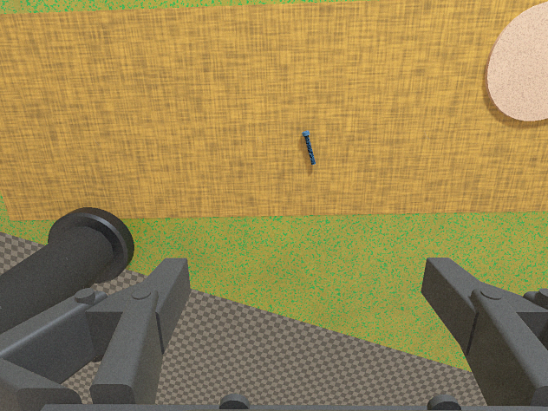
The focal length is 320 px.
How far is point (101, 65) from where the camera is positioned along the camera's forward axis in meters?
0.310

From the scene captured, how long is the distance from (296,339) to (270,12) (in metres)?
1.205

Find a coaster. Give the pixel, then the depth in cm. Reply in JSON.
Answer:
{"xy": [522, 66], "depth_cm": 30.0}

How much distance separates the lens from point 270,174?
0.344m

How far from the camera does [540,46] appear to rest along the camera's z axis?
29.4 cm

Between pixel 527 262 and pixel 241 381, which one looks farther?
pixel 241 381

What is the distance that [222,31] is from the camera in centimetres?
29.8

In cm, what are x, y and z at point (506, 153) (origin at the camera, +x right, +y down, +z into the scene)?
(24.3, -5.4, 33.2)

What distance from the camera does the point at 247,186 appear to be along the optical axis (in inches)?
13.76

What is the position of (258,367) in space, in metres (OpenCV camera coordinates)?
(-0.063, 0.667, 1.315)

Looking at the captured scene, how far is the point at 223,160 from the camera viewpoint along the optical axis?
0.340 metres

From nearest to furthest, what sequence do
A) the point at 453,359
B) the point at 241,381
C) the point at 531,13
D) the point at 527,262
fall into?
the point at 531,13 → the point at 527,262 → the point at 453,359 → the point at 241,381

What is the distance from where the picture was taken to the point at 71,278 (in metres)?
0.286

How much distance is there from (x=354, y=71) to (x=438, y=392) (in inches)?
59.61

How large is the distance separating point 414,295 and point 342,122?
0.232 meters

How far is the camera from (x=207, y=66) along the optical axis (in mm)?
309

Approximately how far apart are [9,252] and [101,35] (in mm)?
1212

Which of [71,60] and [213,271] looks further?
[213,271]

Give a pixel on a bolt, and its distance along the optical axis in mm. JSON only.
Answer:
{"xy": [309, 146], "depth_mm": 327}
